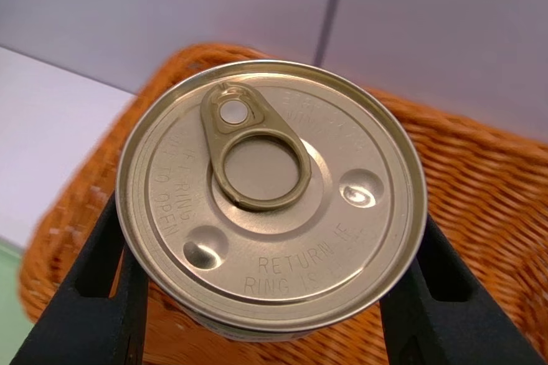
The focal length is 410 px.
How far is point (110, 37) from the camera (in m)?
0.32
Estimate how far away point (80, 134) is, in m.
0.34
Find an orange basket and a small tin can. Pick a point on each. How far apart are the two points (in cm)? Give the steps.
Orange basket: pixel (520, 195), depth ≈ 23.6 cm
Small tin can: pixel (271, 180), depth ≈ 8.6 cm
Offset in the image plane ≈ 16.6 cm
Depth offset = 23.6 − 8.6 = 15.0 cm
Straight-line distance = √(offset in the image plane² + depth offset²) = √(16.6² + 15.0²) = 22.4 cm
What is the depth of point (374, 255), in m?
0.08
